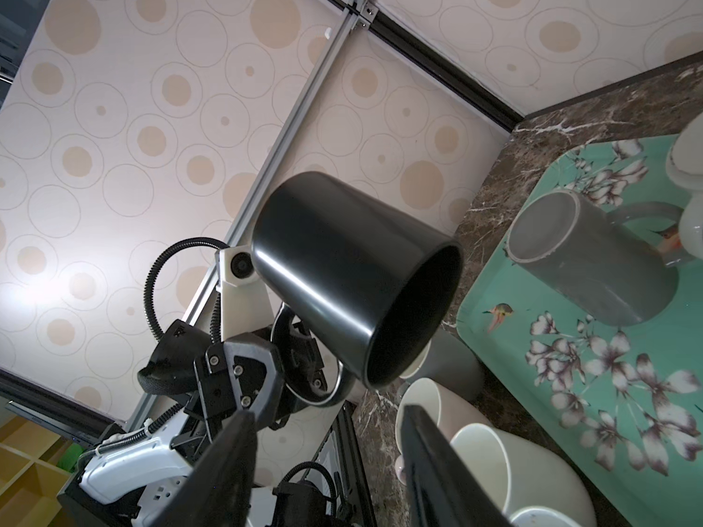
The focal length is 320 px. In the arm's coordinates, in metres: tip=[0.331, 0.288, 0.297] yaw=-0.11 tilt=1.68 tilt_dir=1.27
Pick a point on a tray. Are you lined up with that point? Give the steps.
Tray: at (679, 469)
Where the gripper would land if lowered straight down: below the picture
Offset right in the picture ~ 0.022 m
Offset up in the picture ~ 0.097 m
Picture right, in the arm's axes = (cos(yaw), sin(yaw)) = (cos(-0.11), sin(-0.11)) = (0.994, -0.110)
Picture up, in the arm's axes = (-sin(yaw), cos(yaw)) = (0.110, 0.994)
Move = offset right * picture right + offset up * picture up = 0.022 * (0.994, -0.110) + 0.097 * (0.110, 0.994) = (0.033, 0.094) m
Goal = tip + move = (0.331, 0.288) + (0.033, 0.094) = (0.364, 0.382) m
Length of the move = sqrt(0.033**2 + 0.094**2) = 0.100 m
Lined up (within 0.02 m)? 0.100 >= 0.02, so no
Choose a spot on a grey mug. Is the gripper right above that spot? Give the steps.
Grey mug: at (570, 241)
Where the gripper would land if lowered straight down: below the picture
Offset right in the picture ~ 0.114 m
Offset up in the picture ~ 0.173 m
Picture right, in the arm's axes = (cos(yaw), sin(yaw)) = (cos(-0.11), sin(-0.11)) = (0.994, -0.110)
Picture up, in the arm's axes = (-sin(yaw), cos(yaw)) = (0.110, 0.994)
Move = offset right * picture right + offset up * picture up = 0.114 * (0.994, -0.110) + 0.173 * (0.110, 0.994) = (0.132, 0.159) m
Goal = tip + move = (0.331, 0.288) + (0.132, 0.159) = (0.463, 0.447) m
Length of the move = sqrt(0.132**2 + 0.159**2) = 0.207 m
Lined up (within 0.02 m)? 0.207 >= 0.02, so no
